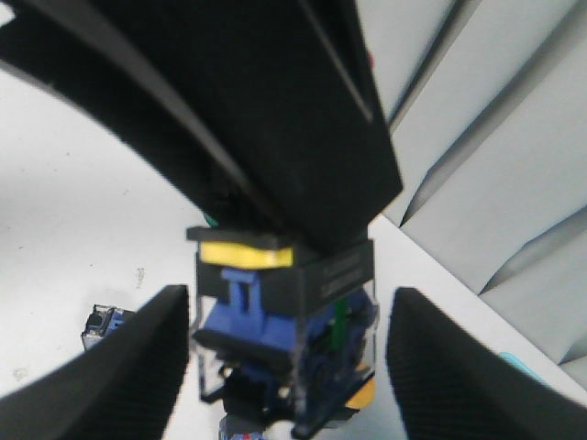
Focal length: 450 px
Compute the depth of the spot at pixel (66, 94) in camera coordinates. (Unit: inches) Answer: About 3.4 in from the camera.
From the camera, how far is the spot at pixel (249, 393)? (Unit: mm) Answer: Looks like 109 mm.
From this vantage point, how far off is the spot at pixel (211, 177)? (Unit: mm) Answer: I'd estimate 100 mm.
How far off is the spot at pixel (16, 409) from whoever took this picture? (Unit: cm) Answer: 6.1 cm, roughly.
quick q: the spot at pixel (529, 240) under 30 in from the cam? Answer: Yes.
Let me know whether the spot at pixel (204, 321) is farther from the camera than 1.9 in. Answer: Yes.
